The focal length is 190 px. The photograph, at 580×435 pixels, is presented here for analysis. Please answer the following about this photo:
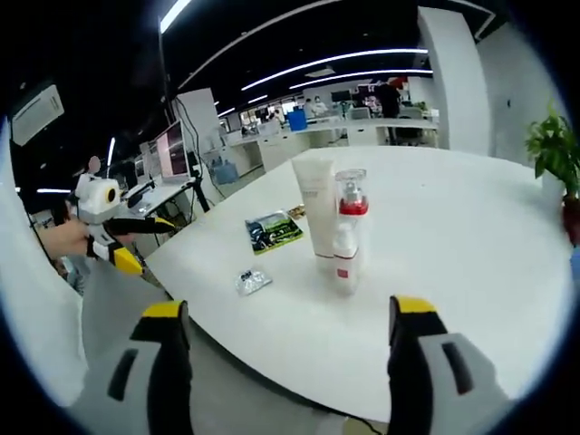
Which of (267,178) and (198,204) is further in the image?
(198,204)

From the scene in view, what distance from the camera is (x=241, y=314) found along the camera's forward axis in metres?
0.271

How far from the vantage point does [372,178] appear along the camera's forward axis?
0.602m

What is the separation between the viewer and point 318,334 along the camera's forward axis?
0.705 feet

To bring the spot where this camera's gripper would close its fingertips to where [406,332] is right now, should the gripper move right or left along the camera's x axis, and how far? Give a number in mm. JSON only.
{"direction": "right", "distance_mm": 40}

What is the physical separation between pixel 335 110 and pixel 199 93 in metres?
3.623

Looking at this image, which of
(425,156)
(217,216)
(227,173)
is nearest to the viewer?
(217,216)

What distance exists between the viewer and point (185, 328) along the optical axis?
0.074 metres

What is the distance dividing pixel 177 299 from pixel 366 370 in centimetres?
35.9

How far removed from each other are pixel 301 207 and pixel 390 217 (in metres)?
0.245

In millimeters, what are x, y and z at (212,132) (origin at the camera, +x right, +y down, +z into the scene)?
(-1766, -1950, 3884)

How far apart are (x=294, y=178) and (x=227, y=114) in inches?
215.04

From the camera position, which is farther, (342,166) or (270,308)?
(342,166)

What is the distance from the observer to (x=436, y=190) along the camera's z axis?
1.429 feet

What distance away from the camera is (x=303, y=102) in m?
4.964

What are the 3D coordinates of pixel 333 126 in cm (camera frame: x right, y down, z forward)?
(66.1, -130.7, 249.2)

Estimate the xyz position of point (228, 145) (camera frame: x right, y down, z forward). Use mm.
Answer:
(-1195, -1426, 3509)

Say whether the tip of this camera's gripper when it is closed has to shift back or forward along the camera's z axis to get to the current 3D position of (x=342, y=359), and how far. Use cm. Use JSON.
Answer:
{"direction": "forward", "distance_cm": 4.8}

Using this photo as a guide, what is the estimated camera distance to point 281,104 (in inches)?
196.45

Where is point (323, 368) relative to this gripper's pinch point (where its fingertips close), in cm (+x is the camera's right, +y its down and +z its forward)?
(3.1, 12.6, 4.3)

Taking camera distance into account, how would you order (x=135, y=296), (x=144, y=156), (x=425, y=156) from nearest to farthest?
1. (x=135, y=296)
2. (x=425, y=156)
3. (x=144, y=156)

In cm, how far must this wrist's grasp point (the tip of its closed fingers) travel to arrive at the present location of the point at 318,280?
18.4

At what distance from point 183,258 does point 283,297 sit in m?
0.316

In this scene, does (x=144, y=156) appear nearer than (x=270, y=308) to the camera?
No

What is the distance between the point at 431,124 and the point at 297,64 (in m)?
3.662

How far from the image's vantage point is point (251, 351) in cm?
20.9

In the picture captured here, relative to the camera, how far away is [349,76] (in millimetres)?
4249
